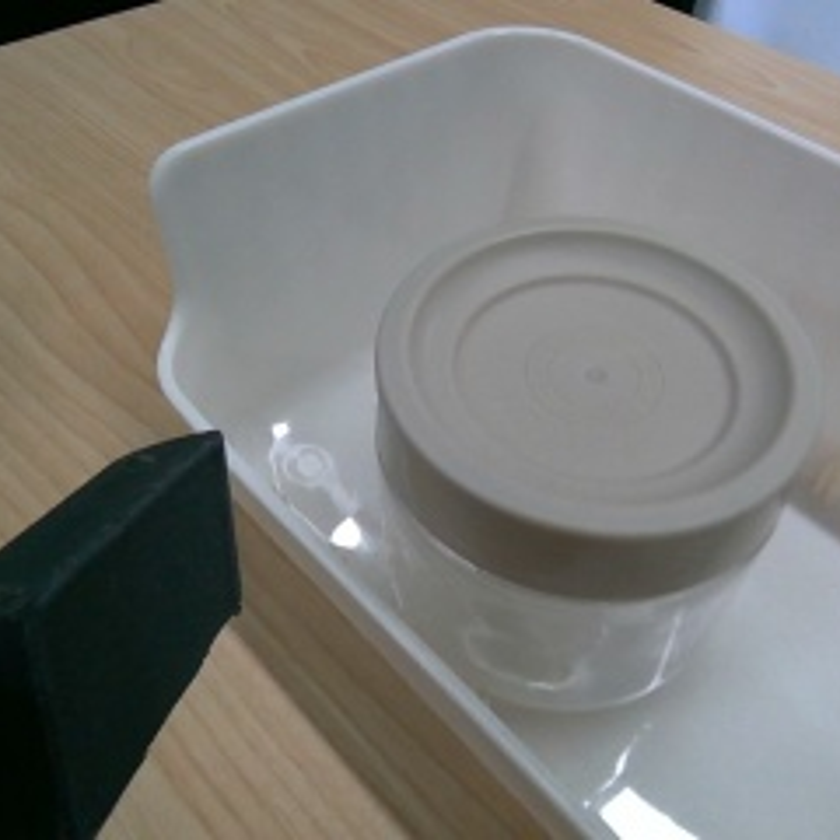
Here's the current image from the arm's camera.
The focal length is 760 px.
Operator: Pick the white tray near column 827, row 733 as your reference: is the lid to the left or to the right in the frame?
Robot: Left.
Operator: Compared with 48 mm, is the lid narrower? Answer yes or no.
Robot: No.
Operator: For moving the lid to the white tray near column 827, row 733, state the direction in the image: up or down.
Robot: Down.
